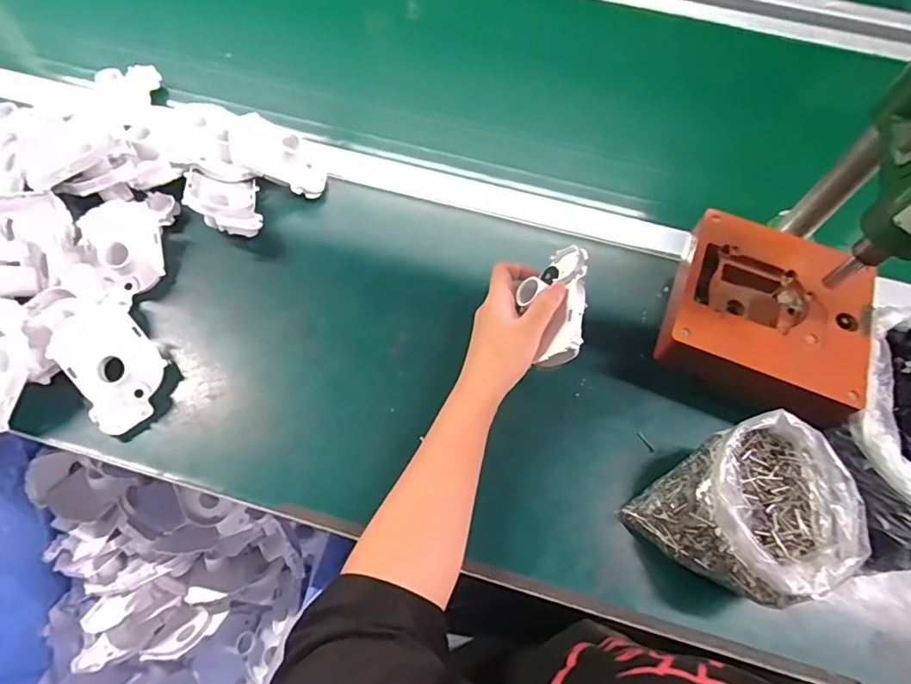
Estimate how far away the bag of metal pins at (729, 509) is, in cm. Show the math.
Endpoints: (668, 557), (823, 435)
Actual size ≈ 14.7 cm
Size in the image = √((823 − 668)² + (557 − 435)²) = 197 px
Focal length ≈ 510 px
Distance from the camera = focal length × actual size ÷ size in the image = 510 × 14.7 ÷ 197 = 38.1 cm
